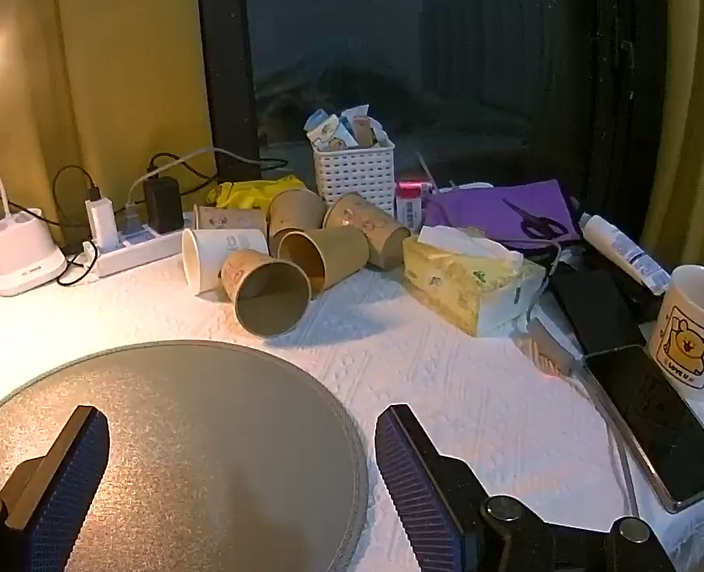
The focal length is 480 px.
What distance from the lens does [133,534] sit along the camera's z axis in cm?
23.9

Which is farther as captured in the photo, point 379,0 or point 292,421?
point 379,0

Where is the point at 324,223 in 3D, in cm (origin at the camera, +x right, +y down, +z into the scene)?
(-3.1, -7.2, 55.7)

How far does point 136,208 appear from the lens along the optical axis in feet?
1.940

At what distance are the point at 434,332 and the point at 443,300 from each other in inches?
1.24

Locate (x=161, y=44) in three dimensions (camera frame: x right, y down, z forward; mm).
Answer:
(-220, -301, 505)

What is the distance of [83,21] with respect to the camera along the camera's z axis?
1.469 ft

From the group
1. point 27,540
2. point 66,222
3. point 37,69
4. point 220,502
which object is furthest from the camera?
point 66,222

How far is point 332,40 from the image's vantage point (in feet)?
2.265

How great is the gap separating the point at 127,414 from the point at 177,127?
1.307 ft

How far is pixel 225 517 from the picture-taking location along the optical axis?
26.0 cm

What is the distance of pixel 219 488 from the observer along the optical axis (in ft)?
0.913

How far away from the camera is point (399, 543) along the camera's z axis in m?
0.253

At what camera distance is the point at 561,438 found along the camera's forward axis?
0.319m

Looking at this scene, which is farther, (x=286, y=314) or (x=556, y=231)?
(x=556, y=231)

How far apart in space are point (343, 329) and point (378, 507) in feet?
0.647

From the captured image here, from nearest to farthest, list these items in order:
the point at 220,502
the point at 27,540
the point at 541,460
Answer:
the point at 27,540
the point at 220,502
the point at 541,460

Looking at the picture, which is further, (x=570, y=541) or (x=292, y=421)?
(x=292, y=421)

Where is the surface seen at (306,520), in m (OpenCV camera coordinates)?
(-0.022, 0.139, 0.263)

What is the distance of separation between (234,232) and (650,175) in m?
0.919

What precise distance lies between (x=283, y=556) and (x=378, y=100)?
28.39 inches

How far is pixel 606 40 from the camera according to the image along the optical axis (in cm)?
85.2

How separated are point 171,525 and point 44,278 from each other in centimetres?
41.2
